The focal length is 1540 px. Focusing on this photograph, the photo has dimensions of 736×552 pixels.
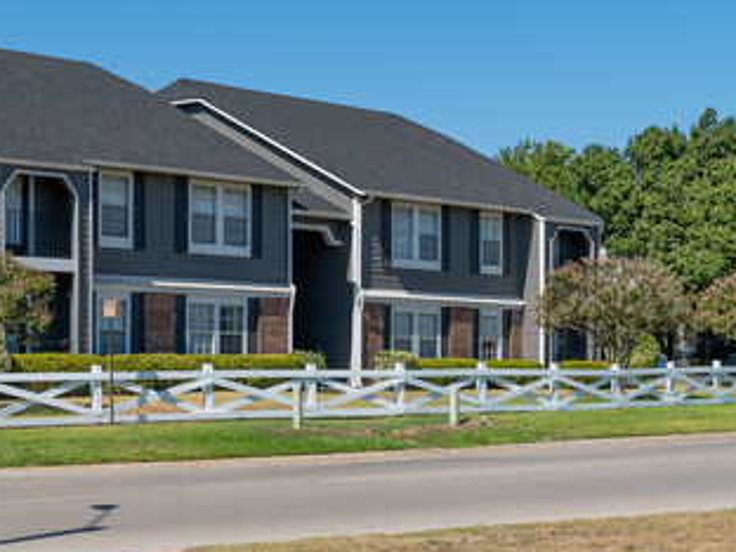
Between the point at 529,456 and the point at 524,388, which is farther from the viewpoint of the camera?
the point at 524,388

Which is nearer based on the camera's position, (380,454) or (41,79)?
(380,454)

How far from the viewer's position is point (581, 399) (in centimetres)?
3945

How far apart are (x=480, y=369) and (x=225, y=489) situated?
16992mm

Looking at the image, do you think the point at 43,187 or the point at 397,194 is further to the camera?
the point at 397,194

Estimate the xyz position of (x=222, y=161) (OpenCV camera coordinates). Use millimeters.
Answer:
(-3876, -3056, 41016)

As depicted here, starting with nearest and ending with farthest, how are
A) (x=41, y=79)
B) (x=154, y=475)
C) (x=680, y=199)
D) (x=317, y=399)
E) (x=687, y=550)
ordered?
(x=687, y=550) → (x=154, y=475) → (x=317, y=399) → (x=41, y=79) → (x=680, y=199)

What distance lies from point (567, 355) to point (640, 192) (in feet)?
55.1

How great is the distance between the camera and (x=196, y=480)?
21.7m

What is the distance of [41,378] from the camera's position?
28293 millimetres

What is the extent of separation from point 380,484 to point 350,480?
89 centimetres

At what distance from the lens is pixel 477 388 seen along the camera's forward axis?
36.7m

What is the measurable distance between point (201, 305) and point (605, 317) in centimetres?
1242

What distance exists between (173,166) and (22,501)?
21266mm

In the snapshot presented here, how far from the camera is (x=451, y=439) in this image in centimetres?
2878

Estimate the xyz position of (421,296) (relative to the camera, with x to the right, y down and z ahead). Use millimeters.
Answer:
(1576, 593, 46477)

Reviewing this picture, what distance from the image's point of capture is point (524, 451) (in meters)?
28.6

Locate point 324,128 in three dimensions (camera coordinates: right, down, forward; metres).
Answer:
(-1.41, -4.77, 49.76)

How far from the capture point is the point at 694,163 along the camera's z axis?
213 feet

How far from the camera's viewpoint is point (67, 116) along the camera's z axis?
129ft

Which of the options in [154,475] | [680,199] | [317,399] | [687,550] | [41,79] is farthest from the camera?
[680,199]

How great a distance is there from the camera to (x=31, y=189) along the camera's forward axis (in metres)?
36.2

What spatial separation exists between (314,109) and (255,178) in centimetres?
1114
